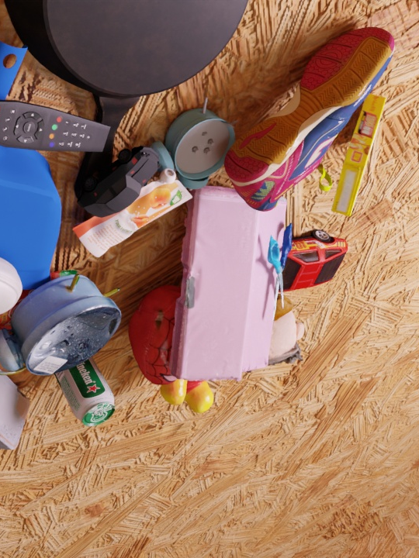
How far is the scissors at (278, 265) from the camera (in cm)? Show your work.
Edge pixels: (286, 226), (286, 313)
Actual size across the line of sight ≈ 11.3 cm
Size in the image = 313 − 226 = 87 px
Focal length ≈ 710 px
Distance from the camera = focal length × actual size ÷ size in the image = 710 × 11.3 ÷ 87 = 92.2 cm
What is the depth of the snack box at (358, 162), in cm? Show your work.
Edge pixels: (375, 95), (339, 213)
Actual size across the line of sight ≈ 14.8 cm
Size in the image = √((375 − 339)² + (213 − 95)²) = 123 px
Distance from the camera = focal length × actual size ÷ size in the image = 710 × 14.8 ÷ 123 = 85.4 cm
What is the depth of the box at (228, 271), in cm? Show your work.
Edge pixels: (231, 188), (207, 381)
Actual size across the line of sight ≈ 23.8 cm
Size in the image = √((231 − 207)² + (381 − 188)²) = 194 px
Distance from the camera = focal length × actual size ÷ size in the image = 710 × 23.8 ÷ 194 = 87.1 cm
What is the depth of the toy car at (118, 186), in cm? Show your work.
Edge pixels: (87, 212), (155, 152)
Actual size across the line of sight ≈ 9.0 cm
Size in the image = √((155 − 87)² + (212 − 152)²) = 91 px
Distance from the camera = focal length × actual size ÷ size in the image = 710 × 9.0 ÷ 91 = 70.2 cm
